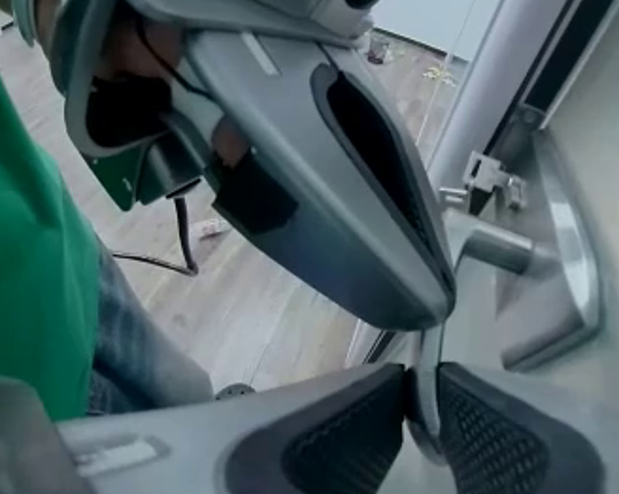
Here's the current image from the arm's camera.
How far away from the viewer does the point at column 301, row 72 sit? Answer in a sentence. The distance between the lens and the point at column 301, row 72 is 0.097m.
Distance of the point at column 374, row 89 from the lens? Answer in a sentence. In camera coordinates, the point at column 374, row 89 has a depth of 0.114m.
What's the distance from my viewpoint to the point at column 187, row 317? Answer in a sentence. The depth of the point at column 187, row 317 is 1.152m.
